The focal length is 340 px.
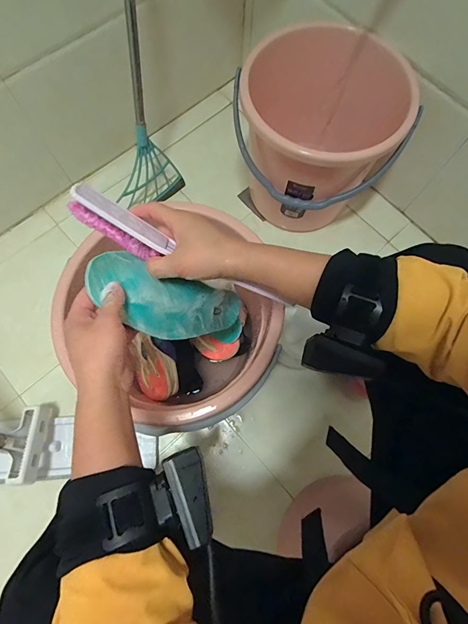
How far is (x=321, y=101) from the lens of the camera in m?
0.754

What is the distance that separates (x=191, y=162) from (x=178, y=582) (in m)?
0.867

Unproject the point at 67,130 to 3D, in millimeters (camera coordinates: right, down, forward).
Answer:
(-345, -375, 706)

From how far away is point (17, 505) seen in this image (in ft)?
2.336

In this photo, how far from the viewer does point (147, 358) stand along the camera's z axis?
2.019 ft

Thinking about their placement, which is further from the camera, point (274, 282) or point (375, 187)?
point (375, 187)

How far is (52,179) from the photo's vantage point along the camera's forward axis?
0.769m

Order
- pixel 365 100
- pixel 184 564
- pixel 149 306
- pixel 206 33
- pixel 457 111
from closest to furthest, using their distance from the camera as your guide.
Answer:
1. pixel 184 564
2. pixel 149 306
3. pixel 457 111
4. pixel 365 100
5. pixel 206 33

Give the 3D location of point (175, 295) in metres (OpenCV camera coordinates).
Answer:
(-0.064, -0.018, 0.372)

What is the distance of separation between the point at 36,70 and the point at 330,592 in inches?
32.69

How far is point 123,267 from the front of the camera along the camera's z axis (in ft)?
1.132

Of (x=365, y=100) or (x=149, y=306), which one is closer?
(x=149, y=306)

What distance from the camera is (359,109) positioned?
718mm

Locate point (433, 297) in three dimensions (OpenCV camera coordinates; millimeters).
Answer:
(156, -11, 268)

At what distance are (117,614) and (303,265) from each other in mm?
285

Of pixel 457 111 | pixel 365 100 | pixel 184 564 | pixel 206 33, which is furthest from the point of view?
pixel 206 33

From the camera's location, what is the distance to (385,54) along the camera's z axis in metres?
0.598

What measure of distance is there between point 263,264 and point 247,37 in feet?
2.660

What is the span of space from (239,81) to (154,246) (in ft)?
1.445

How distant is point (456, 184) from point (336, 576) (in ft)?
2.420

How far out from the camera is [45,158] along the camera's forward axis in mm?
732

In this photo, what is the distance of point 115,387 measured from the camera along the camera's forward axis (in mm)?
290

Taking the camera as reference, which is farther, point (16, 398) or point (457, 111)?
point (16, 398)
